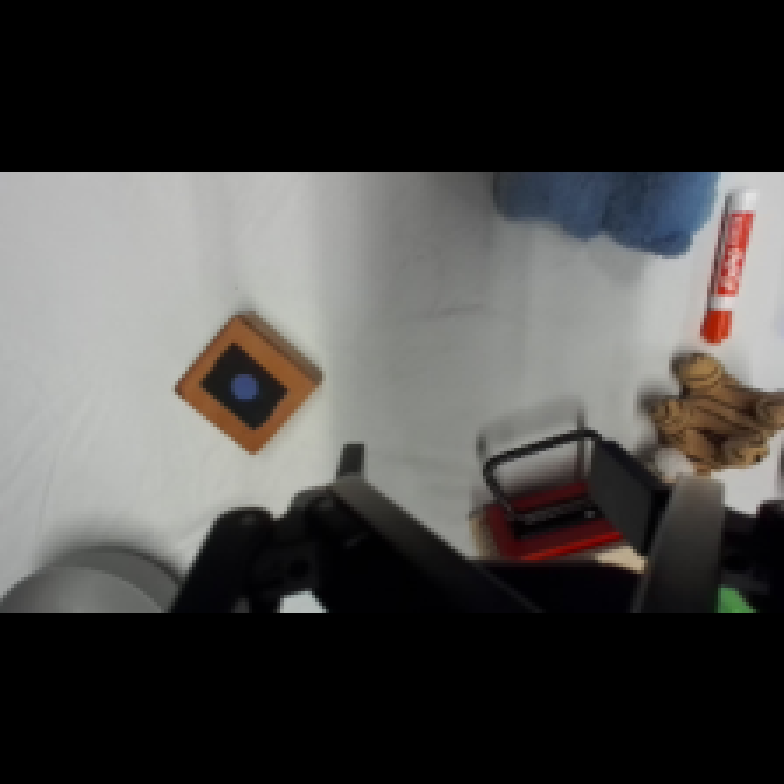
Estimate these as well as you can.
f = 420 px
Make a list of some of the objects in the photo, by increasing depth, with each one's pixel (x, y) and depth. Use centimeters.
blue plush toy: [649, 211], 29.6 cm
brown stuffed toy: [719, 425], 35.8 cm
orange wooden block: [250, 379], 36.2 cm

